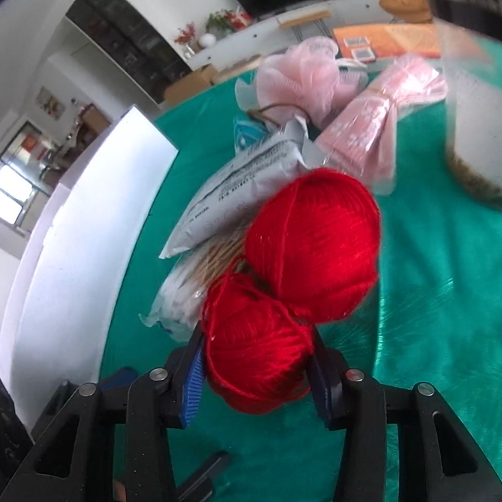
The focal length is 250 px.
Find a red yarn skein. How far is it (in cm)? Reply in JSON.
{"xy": [313, 240], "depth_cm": 8.7}
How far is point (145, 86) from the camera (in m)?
2.40
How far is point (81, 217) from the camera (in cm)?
19.2
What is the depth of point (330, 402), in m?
0.07
